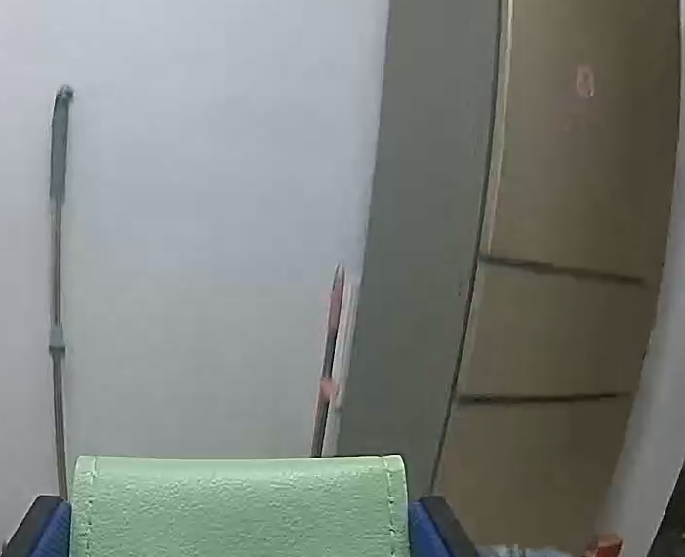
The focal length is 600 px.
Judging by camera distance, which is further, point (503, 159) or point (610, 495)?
point (610, 495)

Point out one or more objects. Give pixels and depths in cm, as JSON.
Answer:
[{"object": "fridge", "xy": [544, 198], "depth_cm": 102.5}, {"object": "mop", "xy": [59, 276], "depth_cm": 115.1}]

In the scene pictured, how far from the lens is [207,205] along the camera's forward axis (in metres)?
1.283

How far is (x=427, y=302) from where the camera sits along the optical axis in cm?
117.4

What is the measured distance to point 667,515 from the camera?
208.0cm

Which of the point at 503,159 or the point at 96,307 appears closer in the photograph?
the point at 503,159

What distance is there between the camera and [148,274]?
1252mm

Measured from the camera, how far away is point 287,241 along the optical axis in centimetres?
137.3

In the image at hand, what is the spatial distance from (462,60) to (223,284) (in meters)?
0.703

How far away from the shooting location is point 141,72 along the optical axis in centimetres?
118.0

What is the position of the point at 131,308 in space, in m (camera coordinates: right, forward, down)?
(-0.457, 1.247, 0.062)

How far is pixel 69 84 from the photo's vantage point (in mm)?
1121

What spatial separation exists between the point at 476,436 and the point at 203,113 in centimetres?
86.6

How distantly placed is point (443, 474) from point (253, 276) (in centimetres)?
61.0

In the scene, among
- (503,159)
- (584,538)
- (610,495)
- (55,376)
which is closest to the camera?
(503,159)

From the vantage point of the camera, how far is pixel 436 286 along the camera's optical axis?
114.8 centimetres

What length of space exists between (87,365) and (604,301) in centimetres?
110.3

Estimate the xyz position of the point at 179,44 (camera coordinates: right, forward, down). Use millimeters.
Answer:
(-335, 1202, -517)
